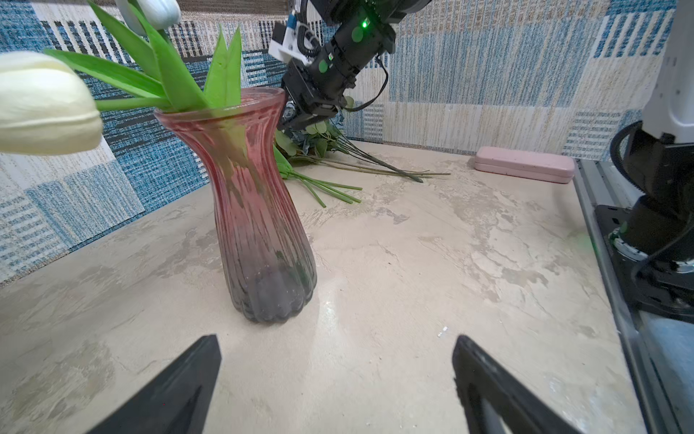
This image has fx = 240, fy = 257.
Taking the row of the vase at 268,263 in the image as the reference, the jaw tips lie below it.
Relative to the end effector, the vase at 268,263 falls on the left.
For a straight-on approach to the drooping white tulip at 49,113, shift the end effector 10.8cm to the left and 7.7cm up.
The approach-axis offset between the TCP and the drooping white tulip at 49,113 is 3.9cm.
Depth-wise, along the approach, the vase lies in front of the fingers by 13.1cm.
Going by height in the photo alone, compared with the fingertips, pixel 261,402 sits lower.
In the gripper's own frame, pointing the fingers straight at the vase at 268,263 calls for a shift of 6.1cm to the left and 6.3cm down.
